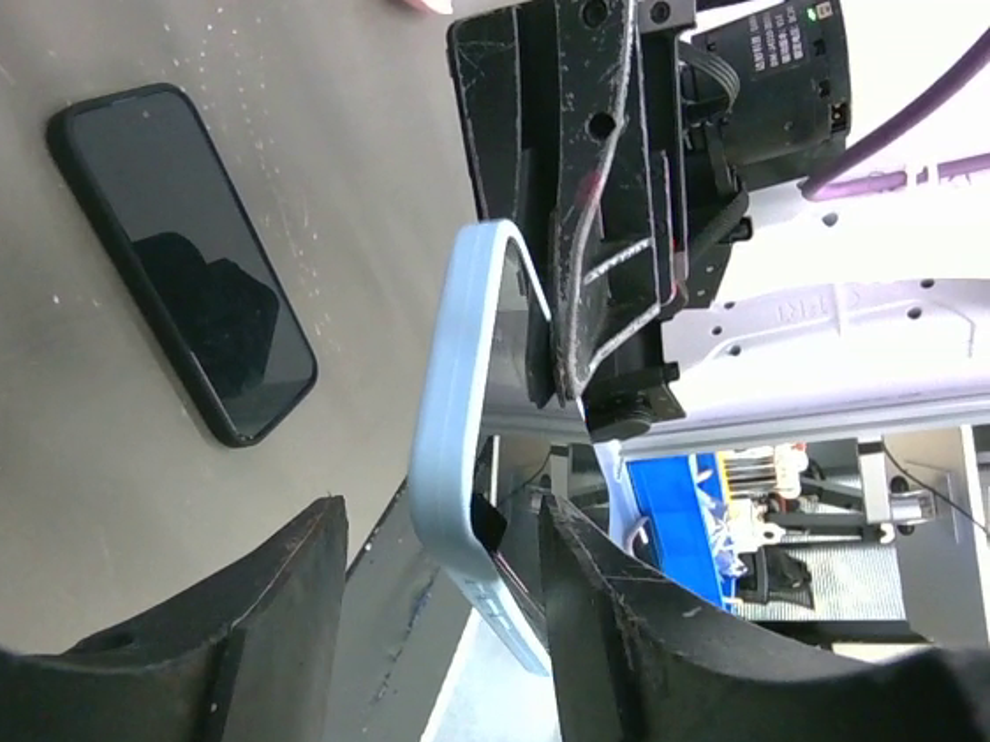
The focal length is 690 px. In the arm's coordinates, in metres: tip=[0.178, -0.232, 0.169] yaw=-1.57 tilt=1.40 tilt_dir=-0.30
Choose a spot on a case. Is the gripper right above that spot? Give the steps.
Case: at (464, 441)
Where the gripper would land: (29, 567)
Offset right in the image ~ -0.018 m (measured parallel to the ground, though from here the point appears right of the landing spot)
Offset up in the image ~ 0.008 m
Image right, in the arm's axes = (cos(yaw), sin(yaw)) = (cos(-1.57), sin(-1.57)) = (0.001, -1.000)
Image up, in the arm's axes = (-sin(yaw), cos(yaw)) = (1.000, 0.001)
Move = offset right * image right + offset up * image up = -0.018 * (0.001, -1.000) + 0.008 * (1.000, 0.001) = (0.008, 0.018) m
Target = tip + move = (0.178, -0.232) + (0.008, 0.018) = (0.186, -0.214) m
Length of the move = sqrt(0.008**2 + 0.018**2) = 0.01970 m
Lined up (within 0.02 m)? 0.01970 < 0.02, so yes
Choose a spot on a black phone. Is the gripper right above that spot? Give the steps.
Black phone: at (182, 261)
Where the gripper would land: (29, 567)
Offset right in the image ~ 0.029 m
Offset up in the image ~ 0.129 m
Image right, in the arm's axes = (cos(yaw), sin(yaw)) = (cos(-1.57), sin(-1.57)) = (0.001, -1.000)
Image up, in the arm's axes = (-sin(yaw), cos(yaw)) = (1.000, 0.001)
Move = offset right * image right + offset up * image up = 0.029 * (0.001, -1.000) + 0.129 * (1.000, 0.001) = (0.129, -0.029) m
Target = tip + move = (0.178, -0.232) + (0.129, -0.029) = (0.307, -0.261) m
Length of the move = sqrt(0.129**2 + (-0.029)**2) = 0.132 m
Lined up (within 0.02 m)? 0.132 >= 0.02, so no
